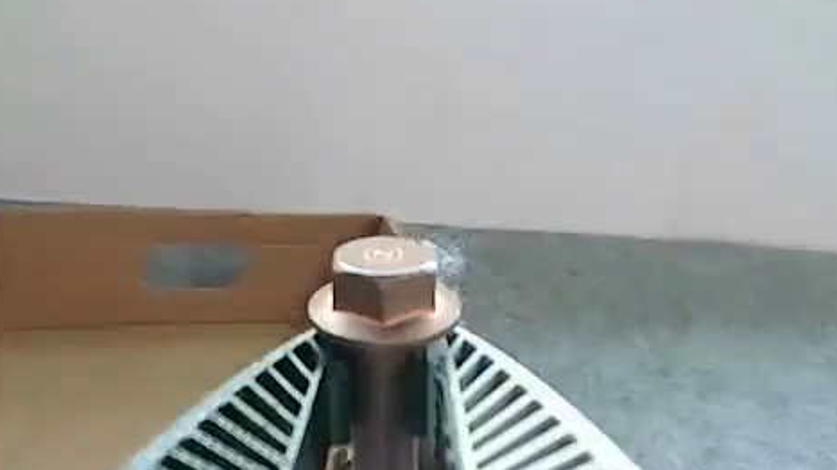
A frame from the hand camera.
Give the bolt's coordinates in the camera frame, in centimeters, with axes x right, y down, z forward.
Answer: -0.3, 0.8, 11.2
